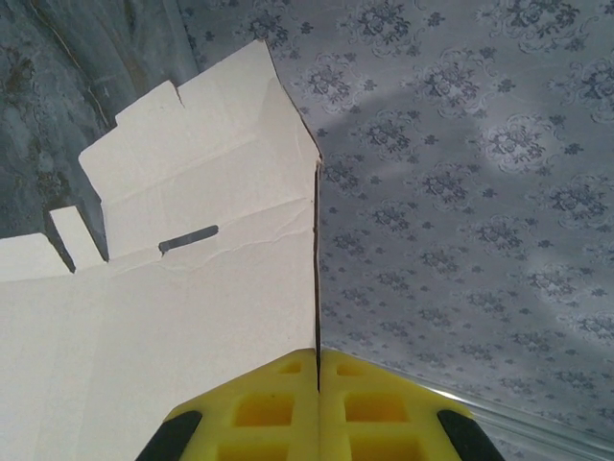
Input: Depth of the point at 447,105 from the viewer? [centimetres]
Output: 37.2
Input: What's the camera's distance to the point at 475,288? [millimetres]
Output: 502
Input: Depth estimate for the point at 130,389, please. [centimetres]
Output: 16.7
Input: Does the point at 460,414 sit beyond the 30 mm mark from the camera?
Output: yep
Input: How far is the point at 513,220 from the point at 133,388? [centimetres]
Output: 40.3
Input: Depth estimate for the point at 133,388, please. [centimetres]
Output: 16.7
